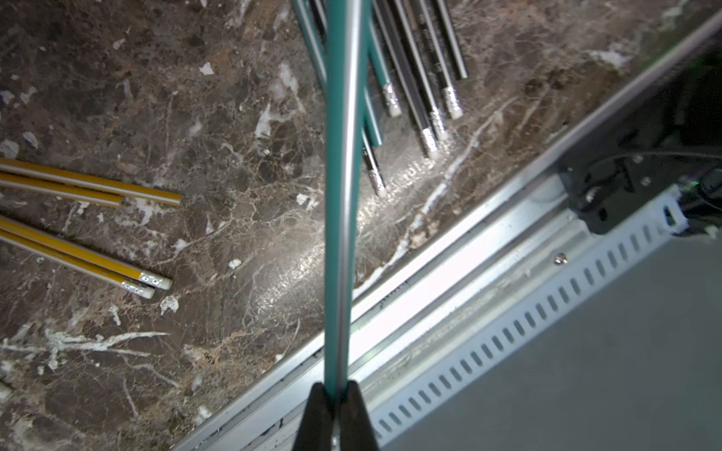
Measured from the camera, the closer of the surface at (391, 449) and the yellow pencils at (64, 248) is the yellow pencils at (64, 248).
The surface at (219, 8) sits 15.9 cm from the camera.
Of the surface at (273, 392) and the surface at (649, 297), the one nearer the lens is the surface at (273, 392).
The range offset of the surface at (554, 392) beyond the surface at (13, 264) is 11.9 cm.
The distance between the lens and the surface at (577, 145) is 22.4 cm.
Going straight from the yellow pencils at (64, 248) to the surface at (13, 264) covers 4.1 cm.
